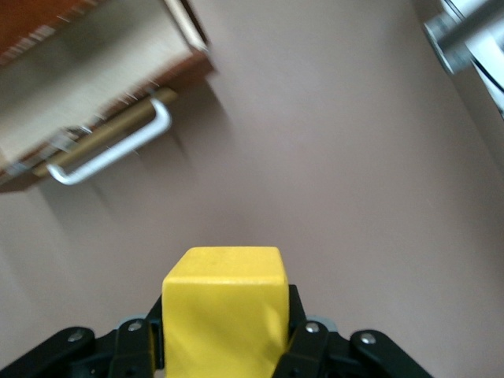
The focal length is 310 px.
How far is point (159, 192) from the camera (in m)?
0.53
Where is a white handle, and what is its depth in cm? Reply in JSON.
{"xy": [161, 122], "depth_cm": 37.1}
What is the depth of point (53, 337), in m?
0.11
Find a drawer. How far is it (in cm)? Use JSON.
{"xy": [83, 88], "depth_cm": 39.9}
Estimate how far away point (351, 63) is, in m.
0.50
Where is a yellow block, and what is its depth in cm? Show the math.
Location: (226, 293)
Endpoints: (163, 312), (287, 312)
Span in pixels = 287 - 163 = 124 px
True span ≈ 4.9 cm
Depth = focal length * true span / span in pixels = 310 * 4.9 / 124 = 12.2 cm
